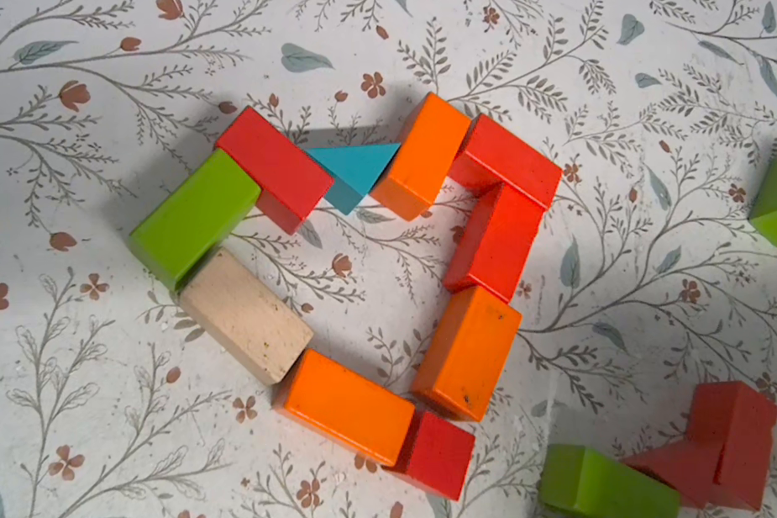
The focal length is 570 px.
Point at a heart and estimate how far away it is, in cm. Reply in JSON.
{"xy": [345, 403], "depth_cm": 26.3}
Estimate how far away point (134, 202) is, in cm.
29.1
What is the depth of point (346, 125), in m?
0.335
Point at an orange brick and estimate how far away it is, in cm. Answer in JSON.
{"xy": [424, 155], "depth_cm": 31.0}
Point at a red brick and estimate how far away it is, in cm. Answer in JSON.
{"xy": [275, 168], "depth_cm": 28.5}
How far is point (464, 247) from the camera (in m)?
0.322
